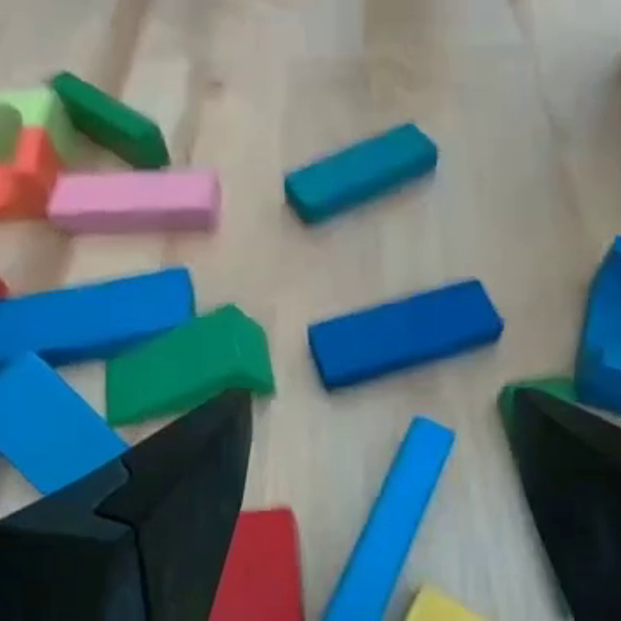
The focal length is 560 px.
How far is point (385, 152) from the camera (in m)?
0.265
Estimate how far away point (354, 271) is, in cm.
24.4
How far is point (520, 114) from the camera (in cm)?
29.7
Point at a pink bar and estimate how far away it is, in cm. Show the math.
Location: (131, 200)
Edges: (50, 201), (219, 201)
Apparent span = 219 - 50 = 169 px
True span ≈ 7.7 cm
Depth = focal length × true span / apparent span = 560 × 7.7 / 169 = 25.5 cm
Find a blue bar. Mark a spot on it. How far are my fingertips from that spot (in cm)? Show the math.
Where the fingertips would meet: pixel (385, 405), depth ≈ 10.9 cm
Blue bar: pixel (366, 585), depth ≈ 15.7 cm
Forward = object depth - fingertip depth = 15.7 - 10.9 = 4.8 cm
Right of the fingertips ≈ -0.1 cm
Down from the fingertips ≈ 5.9 cm
Total distance = √(forward² + right² + down²) = √(4.8² + (-0.1)² + 5.9²) = 7.6 cm
